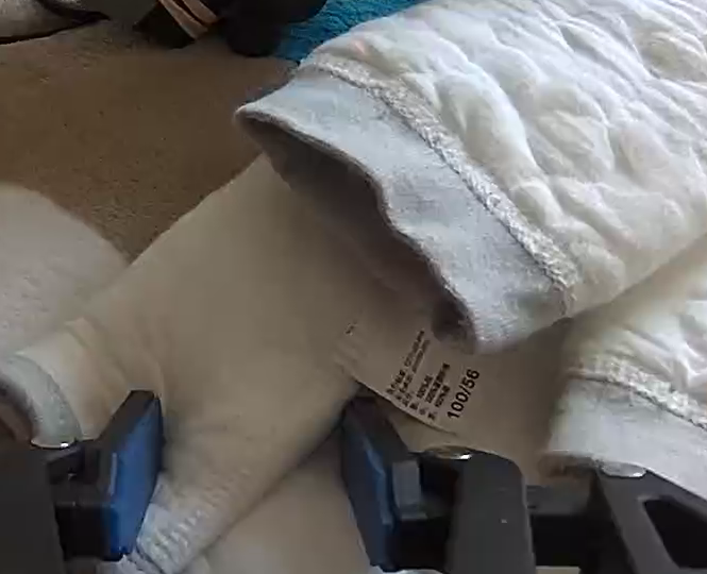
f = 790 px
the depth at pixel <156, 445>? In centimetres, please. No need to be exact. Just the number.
12

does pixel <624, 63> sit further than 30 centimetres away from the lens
No.

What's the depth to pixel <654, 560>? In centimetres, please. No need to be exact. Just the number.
7

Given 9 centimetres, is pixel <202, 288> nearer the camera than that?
No.

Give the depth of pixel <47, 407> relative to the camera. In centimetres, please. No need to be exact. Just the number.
13

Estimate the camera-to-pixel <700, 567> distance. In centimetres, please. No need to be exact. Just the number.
8

